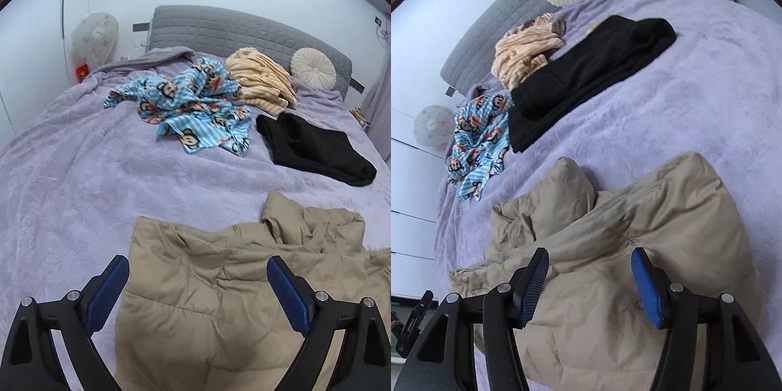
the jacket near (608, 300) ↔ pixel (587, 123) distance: 28 cm
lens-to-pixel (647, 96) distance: 26 cm
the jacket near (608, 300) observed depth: 15 cm
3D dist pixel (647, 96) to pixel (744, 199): 21 cm
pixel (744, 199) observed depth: 15 cm
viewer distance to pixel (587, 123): 32 cm
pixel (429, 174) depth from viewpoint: 141 cm
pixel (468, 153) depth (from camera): 53 cm
